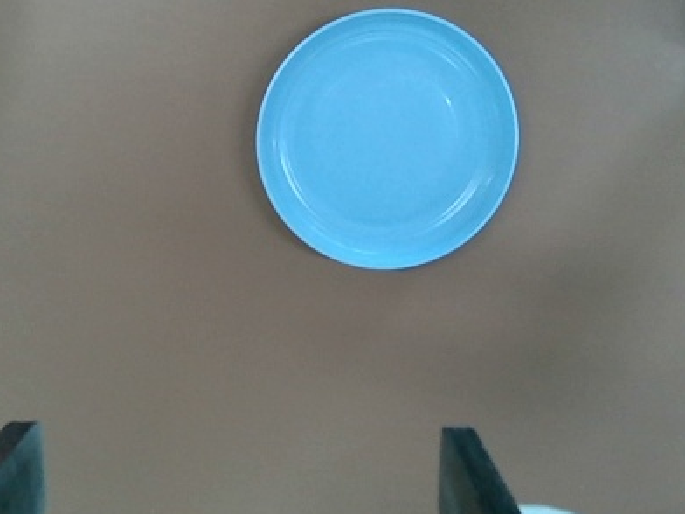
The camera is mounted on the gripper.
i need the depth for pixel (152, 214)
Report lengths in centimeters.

54cm or so.

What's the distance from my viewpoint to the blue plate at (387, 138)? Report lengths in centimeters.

It's roughly 53cm from the lens.

